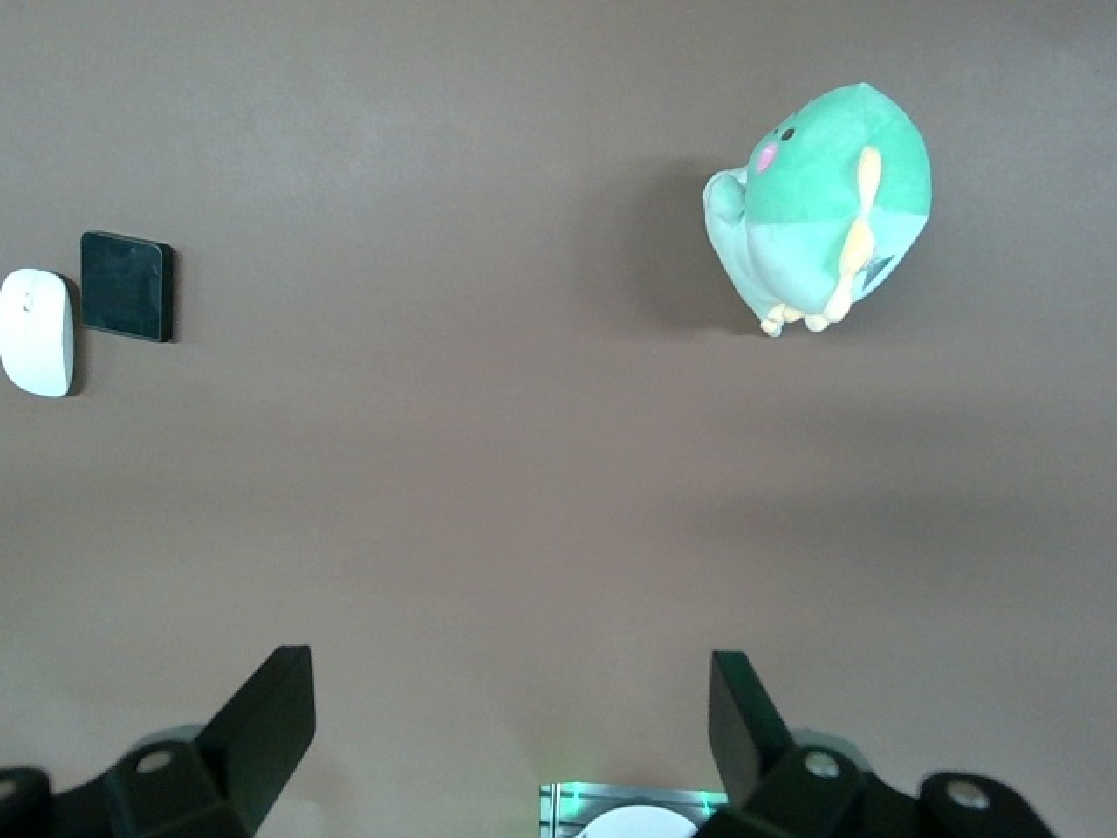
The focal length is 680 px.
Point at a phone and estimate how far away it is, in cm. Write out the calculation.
Pixel: (128, 283)
Edge pixels: (127, 236), (127, 336)
Apparent size = 336 - 236 = 100 px
True size: about 8.5 cm
Depth = focal length * true size / apparent size = 680 * 8.5 / 100 = 57.8 cm
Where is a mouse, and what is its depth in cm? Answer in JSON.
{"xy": [37, 334], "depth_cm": 57.4}
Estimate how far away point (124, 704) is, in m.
0.703
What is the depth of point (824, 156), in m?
0.369
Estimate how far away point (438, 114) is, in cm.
53.7
